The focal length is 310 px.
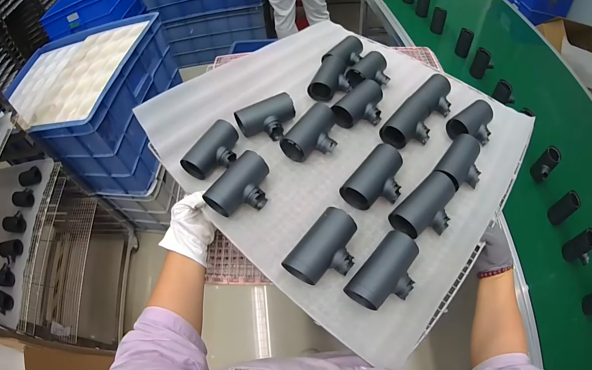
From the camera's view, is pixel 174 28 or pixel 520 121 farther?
pixel 174 28

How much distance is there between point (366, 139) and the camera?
20.99 inches

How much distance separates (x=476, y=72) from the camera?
2.739ft

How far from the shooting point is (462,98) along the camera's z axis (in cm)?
57.0

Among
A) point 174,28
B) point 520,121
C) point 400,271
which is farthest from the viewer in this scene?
point 174,28

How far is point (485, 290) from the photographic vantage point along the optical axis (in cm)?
39.5

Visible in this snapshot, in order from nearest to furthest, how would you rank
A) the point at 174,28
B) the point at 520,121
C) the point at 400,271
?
the point at 400,271 < the point at 520,121 < the point at 174,28

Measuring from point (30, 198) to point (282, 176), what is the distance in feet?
3.037

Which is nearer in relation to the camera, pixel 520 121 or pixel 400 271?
pixel 400 271

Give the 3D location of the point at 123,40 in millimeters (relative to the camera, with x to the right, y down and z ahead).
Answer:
(-670, -548, 949)

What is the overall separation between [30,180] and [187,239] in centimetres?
82.3

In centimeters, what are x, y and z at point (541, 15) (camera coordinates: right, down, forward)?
(193.3, -128.2, 152.5)

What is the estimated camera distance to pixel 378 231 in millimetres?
440

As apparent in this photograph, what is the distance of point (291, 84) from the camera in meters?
0.588

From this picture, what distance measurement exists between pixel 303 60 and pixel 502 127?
17.78 inches

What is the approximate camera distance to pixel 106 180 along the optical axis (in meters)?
1.019

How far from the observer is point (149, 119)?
480 mm

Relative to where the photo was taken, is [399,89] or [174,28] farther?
[174,28]

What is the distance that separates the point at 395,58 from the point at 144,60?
0.889m

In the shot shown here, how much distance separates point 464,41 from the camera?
869 millimetres

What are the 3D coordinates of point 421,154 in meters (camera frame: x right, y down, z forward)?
(0.219, -0.052, 0.500)

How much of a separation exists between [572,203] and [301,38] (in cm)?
81.1

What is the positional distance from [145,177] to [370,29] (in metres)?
1.261
